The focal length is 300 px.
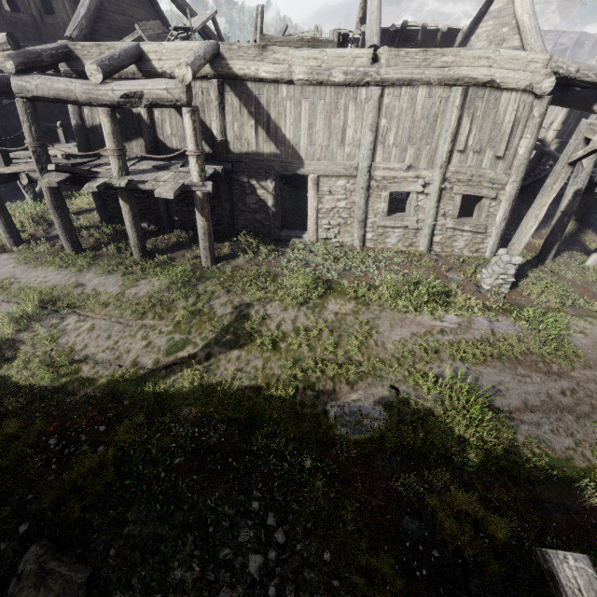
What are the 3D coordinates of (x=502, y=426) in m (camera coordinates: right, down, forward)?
(4.12, 2.59, 6.03)

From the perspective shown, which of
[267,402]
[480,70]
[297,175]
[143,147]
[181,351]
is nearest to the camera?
[267,402]

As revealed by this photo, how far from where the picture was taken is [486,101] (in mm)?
8648

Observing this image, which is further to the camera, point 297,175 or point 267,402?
point 297,175

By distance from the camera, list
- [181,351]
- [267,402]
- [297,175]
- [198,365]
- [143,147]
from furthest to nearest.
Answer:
[297,175] > [143,147] > [181,351] > [198,365] > [267,402]

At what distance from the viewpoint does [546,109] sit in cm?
855

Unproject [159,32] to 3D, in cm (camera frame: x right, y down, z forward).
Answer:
(-481, -919, 1030)

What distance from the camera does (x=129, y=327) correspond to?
7574 millimetres

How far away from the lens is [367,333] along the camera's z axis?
780cm

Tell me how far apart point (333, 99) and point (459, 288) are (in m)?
7.11

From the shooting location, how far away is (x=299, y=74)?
8.63 meters

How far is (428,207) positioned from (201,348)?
28.8ft

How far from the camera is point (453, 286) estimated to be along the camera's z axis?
31.4 feet

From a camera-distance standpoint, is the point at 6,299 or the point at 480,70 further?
the point at 480,70

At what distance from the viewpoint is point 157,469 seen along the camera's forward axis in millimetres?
5211

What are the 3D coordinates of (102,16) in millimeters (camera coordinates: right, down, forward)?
(-6804, -9778, 10344)

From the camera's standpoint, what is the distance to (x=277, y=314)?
26.8 feet

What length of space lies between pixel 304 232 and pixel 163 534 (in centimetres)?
966

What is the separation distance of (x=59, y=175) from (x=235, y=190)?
5.07 m

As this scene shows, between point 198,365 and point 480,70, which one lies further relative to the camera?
point 480,70

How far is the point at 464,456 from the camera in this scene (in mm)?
5629

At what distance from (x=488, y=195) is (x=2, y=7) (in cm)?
1927

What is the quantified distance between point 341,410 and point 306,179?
1549 centimetres
